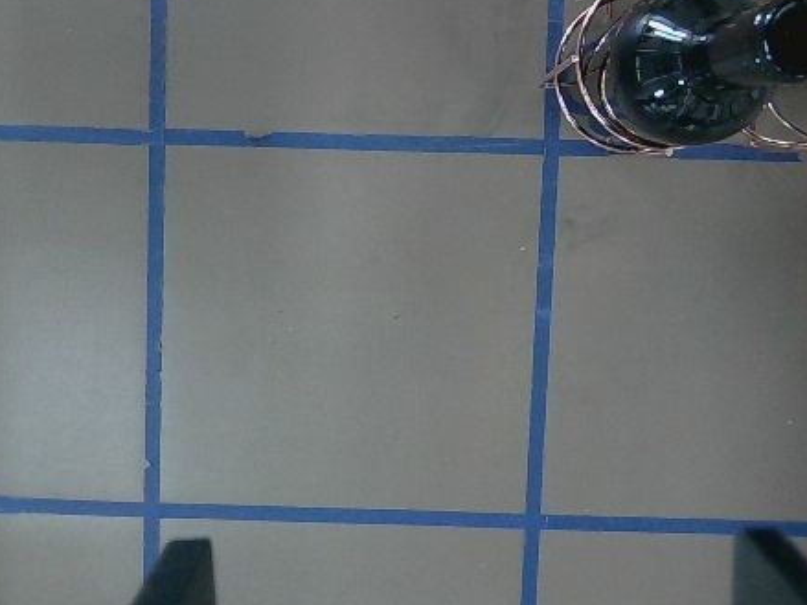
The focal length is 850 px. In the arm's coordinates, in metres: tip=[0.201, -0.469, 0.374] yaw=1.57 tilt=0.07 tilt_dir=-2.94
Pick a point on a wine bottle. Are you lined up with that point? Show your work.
Wine bottle: pixel (692, 63)
Spot straight below the gripper: (434, 314)
Offset right in the picture ≈ 0.102 m
Offset up in the picture ≈ 0.123 m
Picture right, in the arm's axes = (cos(yaw), sin(yaw)) = (cos(1.57), sin(1.57)) = (0.001, 1.000)
Picture up, in the arm's axes = (-sin(yaw), cos(yaw)) = (-1.000, 0.001)
Move = offset right × picture right + offset up × picture up = 0.102 × (0.001, 1.000) + 0.123 × (-1.000, 0.001) = (-0.123, 0.102) m
Goal = tip + move = (0.201, -0.469) + (-0.123, 0.102) = (0.078, -0.367) m
Distance to move = √((-0.123)² + 0.102²) = 0.160 m
Lined up (within 0.02 m)? 0.160 ≥ 0.02, so no
